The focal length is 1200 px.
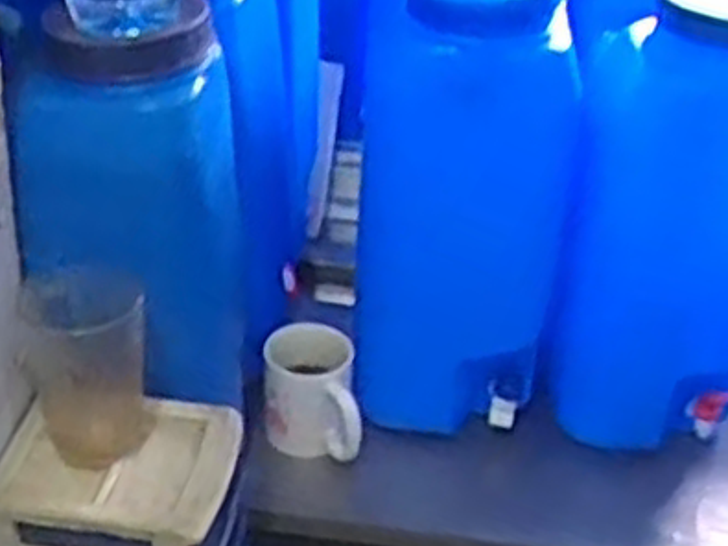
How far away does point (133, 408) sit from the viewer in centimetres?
90.0

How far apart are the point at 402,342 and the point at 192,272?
0.487 meters

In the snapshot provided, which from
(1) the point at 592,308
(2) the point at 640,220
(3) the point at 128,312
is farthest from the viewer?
(1) the point at 592,308

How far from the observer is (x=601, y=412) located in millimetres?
1575

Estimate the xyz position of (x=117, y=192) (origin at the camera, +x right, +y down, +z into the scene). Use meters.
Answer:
(-0.185, -0.060, 0.891)

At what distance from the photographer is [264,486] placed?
3.627 ft

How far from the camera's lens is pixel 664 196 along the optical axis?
1.229 meters

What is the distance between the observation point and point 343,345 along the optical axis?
1.148 m

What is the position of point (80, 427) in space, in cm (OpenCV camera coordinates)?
(-20.9, 11.4, 87.4)

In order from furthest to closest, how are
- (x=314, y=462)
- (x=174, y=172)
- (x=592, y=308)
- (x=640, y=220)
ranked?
(x=592, y=308), (x=640, y=220), (x=314, y=462), (x=174, y=172)

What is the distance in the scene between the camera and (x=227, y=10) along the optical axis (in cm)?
103.8

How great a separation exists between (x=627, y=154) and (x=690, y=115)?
0.088 meters

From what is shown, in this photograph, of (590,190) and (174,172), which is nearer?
(174,172)

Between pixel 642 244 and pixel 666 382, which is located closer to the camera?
pixel 642 244

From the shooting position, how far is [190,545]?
83.5 cm

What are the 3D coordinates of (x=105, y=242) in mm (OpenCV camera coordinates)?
(-195, -23, 898)

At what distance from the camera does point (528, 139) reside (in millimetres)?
1111

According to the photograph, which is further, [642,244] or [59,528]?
[642,244]

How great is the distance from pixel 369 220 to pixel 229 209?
0.891ft

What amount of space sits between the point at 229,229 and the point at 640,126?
38.3 cm

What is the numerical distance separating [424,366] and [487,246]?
22.8 cm

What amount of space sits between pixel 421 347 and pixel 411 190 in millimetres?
272

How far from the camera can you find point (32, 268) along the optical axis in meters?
0.892
